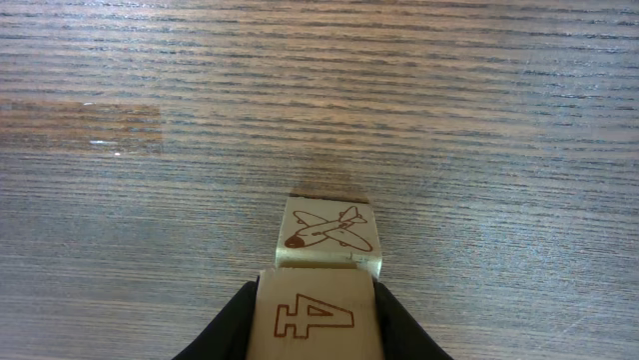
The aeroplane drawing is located 2 centimeters from the end effector's fingertips.
